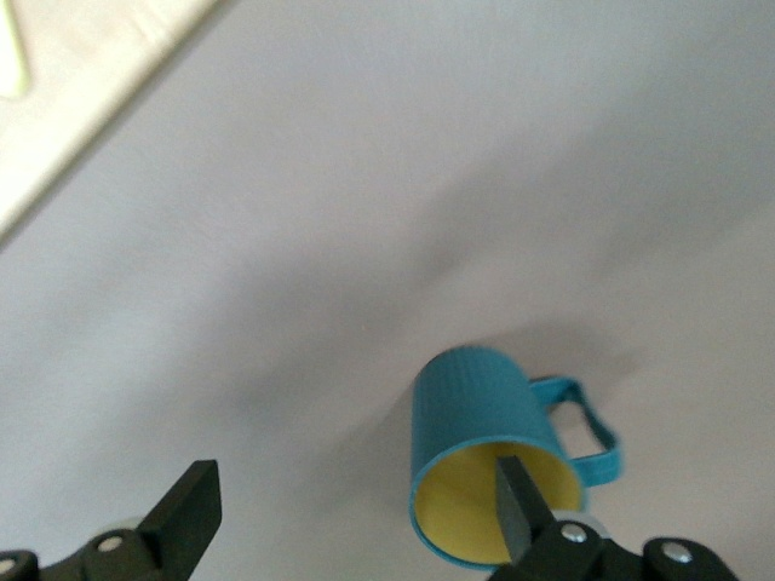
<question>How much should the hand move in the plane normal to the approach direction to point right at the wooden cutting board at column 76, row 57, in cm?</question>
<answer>14.1 left and 16.6 up</answer>
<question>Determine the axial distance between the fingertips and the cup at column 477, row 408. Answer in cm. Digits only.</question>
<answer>6.3</answer>
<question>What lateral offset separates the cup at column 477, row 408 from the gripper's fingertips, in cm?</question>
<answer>5.4 right</answer>
